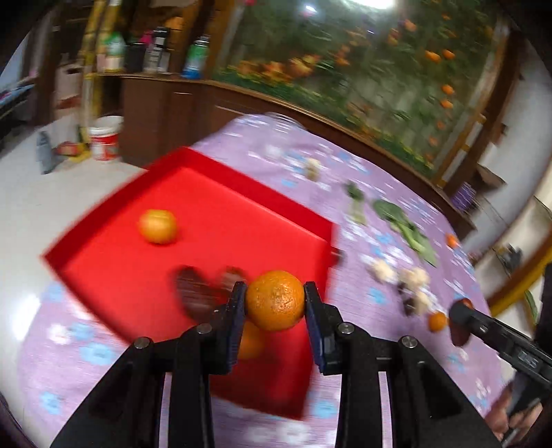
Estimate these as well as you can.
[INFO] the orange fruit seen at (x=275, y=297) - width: 3.1 cm
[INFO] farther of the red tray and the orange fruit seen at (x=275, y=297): the red tray
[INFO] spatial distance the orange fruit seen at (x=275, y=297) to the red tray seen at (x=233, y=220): 16.0 cm
